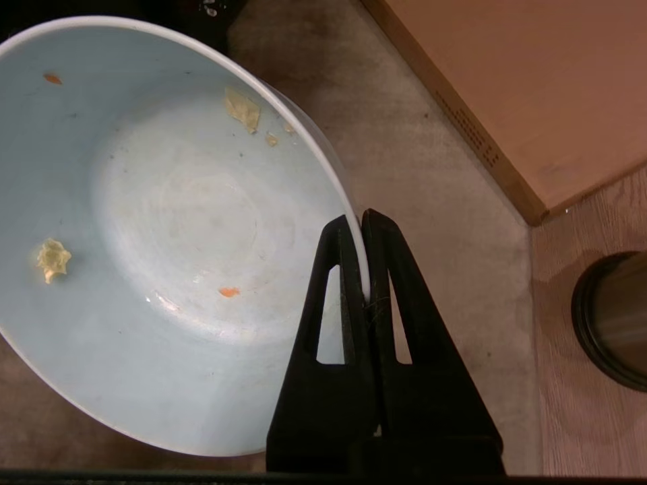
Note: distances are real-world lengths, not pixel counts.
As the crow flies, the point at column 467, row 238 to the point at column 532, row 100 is 26.3 cm.
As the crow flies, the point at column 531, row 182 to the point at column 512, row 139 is 8.1 cm.
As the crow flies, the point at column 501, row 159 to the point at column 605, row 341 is 32.8 cm.
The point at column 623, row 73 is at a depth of 75.4 cm.
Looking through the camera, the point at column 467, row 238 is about 73.6 cm away.
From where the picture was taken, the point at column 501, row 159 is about 72.3 cm away.
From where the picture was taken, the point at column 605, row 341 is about 66.2 cm away.
